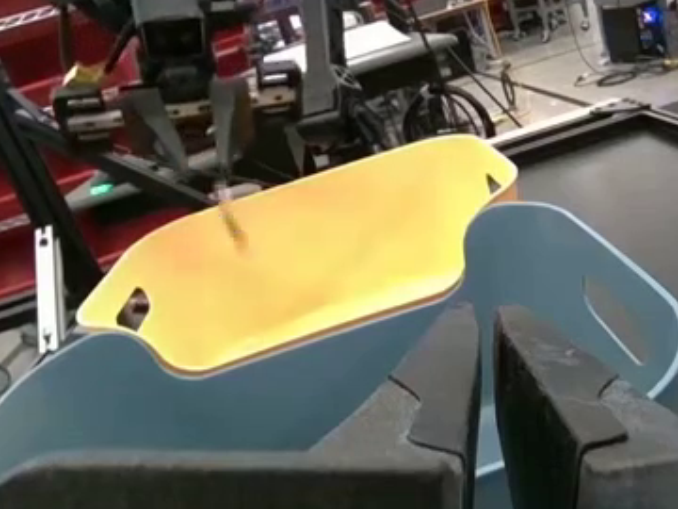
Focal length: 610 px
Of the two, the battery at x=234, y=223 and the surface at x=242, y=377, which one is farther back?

battery at x=234, y=223

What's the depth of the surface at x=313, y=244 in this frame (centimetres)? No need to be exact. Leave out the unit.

55

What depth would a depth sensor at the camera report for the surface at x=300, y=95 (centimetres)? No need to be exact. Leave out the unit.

50

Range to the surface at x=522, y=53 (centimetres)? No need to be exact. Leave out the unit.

469

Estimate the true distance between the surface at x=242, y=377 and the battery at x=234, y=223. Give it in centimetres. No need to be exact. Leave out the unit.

20

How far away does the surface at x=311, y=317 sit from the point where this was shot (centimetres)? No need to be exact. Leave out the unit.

56

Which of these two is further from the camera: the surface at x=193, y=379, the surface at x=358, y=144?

surface at x=358, y=144

